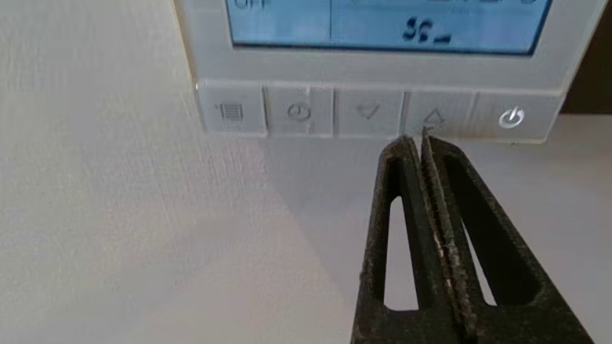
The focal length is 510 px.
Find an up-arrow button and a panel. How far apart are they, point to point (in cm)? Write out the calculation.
Up-arrow button: at (438, 117), depth ≈ 11.6 cm
Panel: at (181, 9), depth ≈ 9.8 cm
Offset in the image plane ≈ 5.6 cm
Depth offset = 11.6 − 9.8 = 1.8 cm
Total distance = √(offset in the image plane² + depth offset²) = √(5.6² + 1.8²) = 5.9 cm
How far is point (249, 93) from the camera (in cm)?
11.0
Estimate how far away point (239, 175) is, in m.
0.159
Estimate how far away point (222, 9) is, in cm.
9.7
